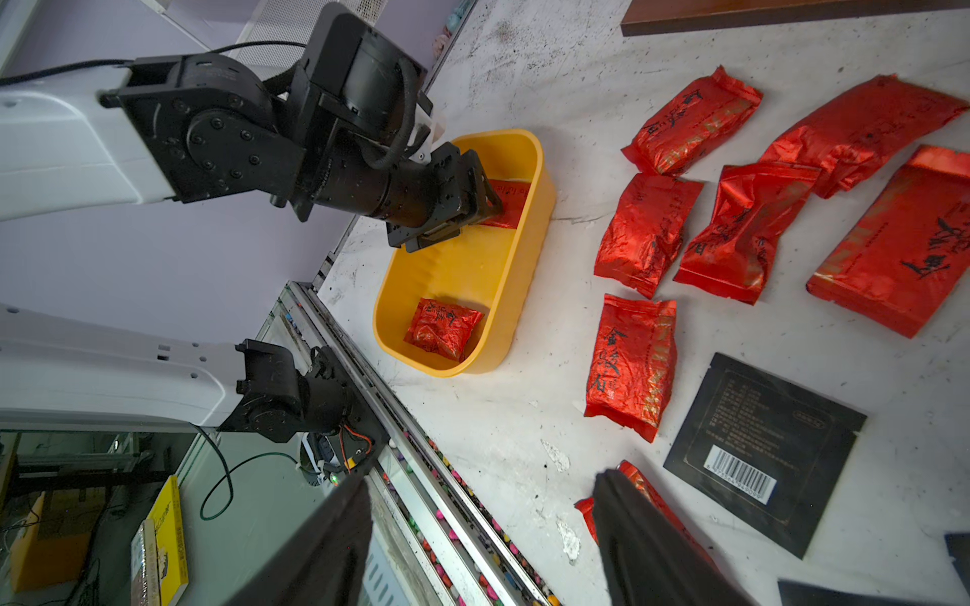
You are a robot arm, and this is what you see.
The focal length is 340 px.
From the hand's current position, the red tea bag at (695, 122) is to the right.
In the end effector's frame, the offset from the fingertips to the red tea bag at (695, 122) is 180 millimeters right, 82 millimeters up and 256 millimeters forward.
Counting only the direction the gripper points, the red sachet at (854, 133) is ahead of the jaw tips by 180 millimeters.
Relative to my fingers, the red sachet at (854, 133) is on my right.
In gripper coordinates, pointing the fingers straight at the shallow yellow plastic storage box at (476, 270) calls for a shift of 6 millimeters left and 67 millimeters down.
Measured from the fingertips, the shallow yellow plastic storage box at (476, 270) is 319 millimeters away.
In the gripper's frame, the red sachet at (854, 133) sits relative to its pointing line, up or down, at 78 millimeters up.
